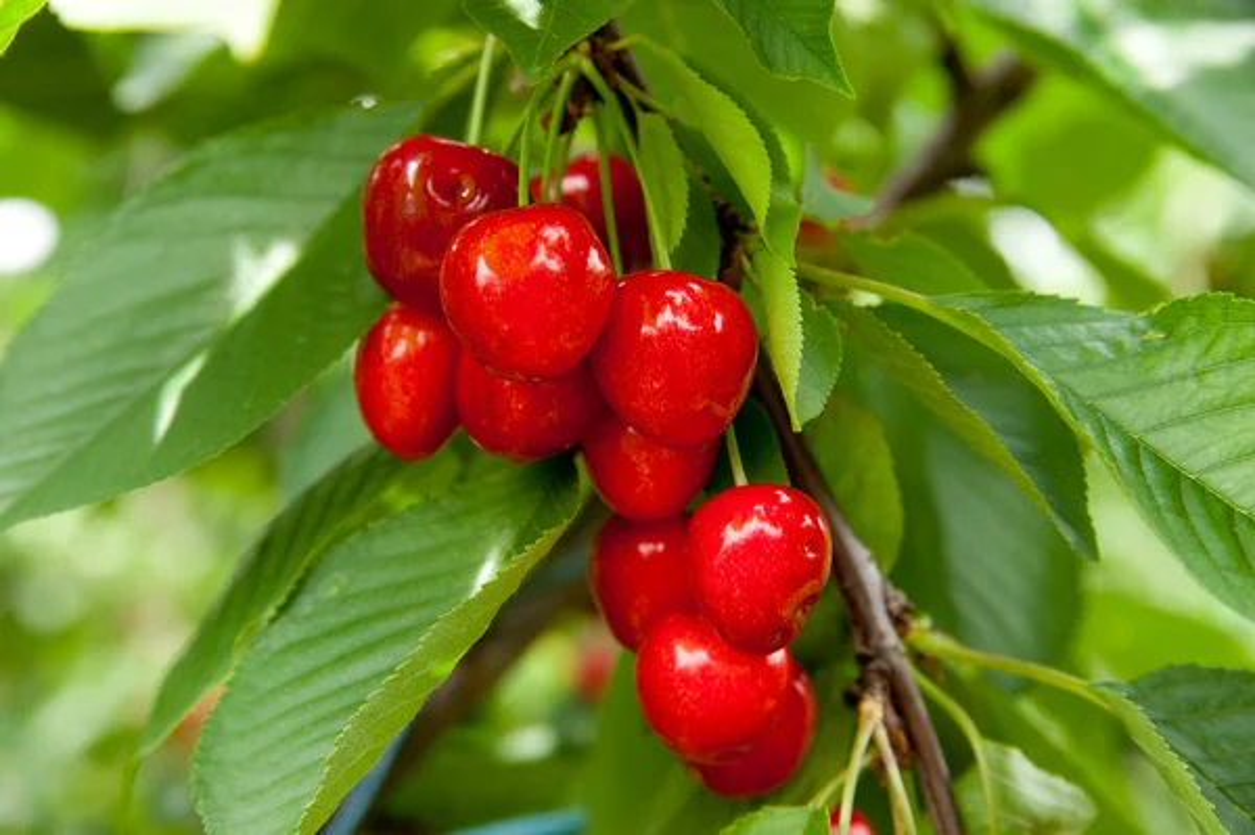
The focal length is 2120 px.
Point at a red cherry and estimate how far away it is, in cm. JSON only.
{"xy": [528, 289], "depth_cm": 28.0}
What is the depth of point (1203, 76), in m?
0.371
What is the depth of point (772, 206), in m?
0.289
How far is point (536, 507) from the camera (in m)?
0.310
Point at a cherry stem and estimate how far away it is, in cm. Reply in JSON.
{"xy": [634, 155], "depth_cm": 30.2}
